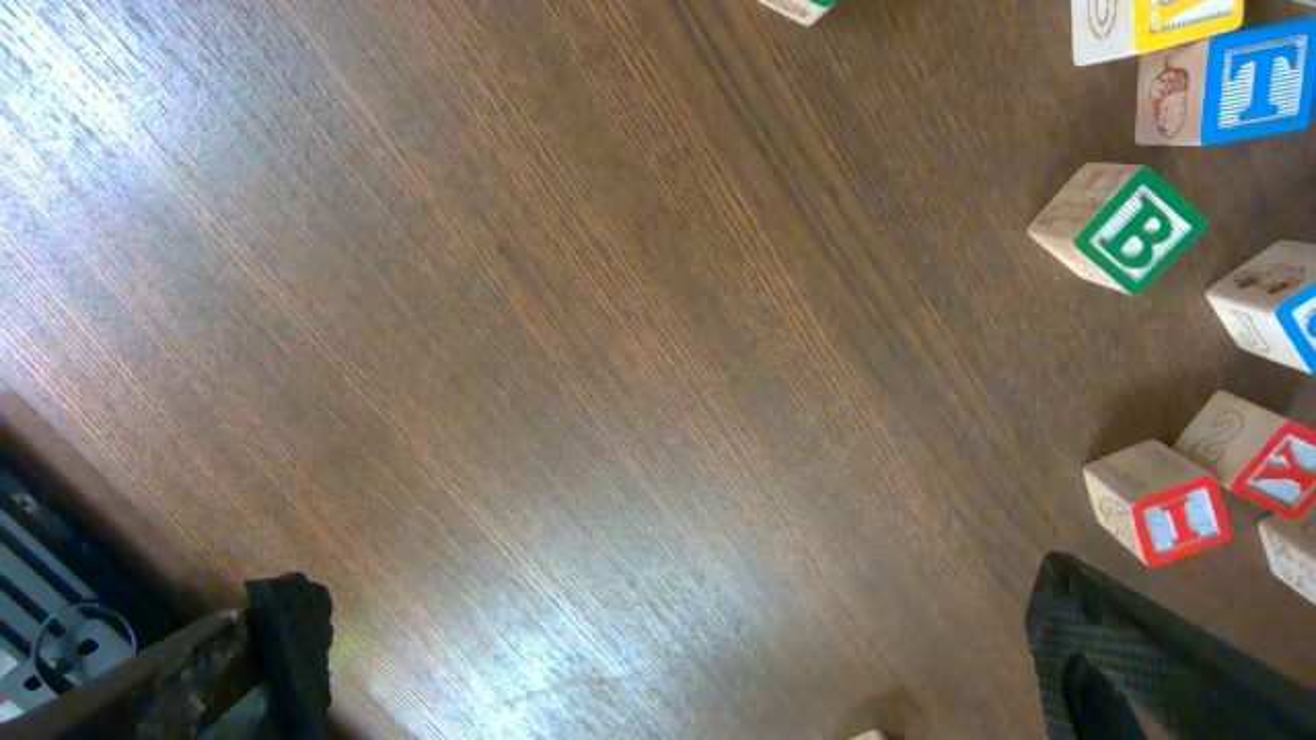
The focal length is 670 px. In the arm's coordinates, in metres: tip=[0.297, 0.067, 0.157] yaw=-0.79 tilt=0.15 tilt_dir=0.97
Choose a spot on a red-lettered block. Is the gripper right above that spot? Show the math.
Red-lettered block: at (1240, 440)
Spot straight below the gripper: (670, 327)
Gap right in the image ≈ 0.208 m
Gap up in the image ≈ -0.033 m
Image right, in the arm's axes = (cos(yaw), sin(yaw)) = (cos(-0.79), sin(-0.79)) = (0.704, -0.710)
Image up, in the arm's axes = (-sin(yaw), cos(yaw)) = (0.710, 0.704)
Move = gap right × image right + gap up × image up = 0.208 × (0.704, -0.710) + (-0.033) × (0.710, 0.704) = (0.123, -0.171) m
New position = tip + move = (0.297, 0.067) + (0.123, -0.171) = (0.420, -0.104) m
Distance to move = √(0.123² + (-0.171)²) = 0.211 m
Lined up (within 0.02 m)? 0.211 ≥ 0.02, so no
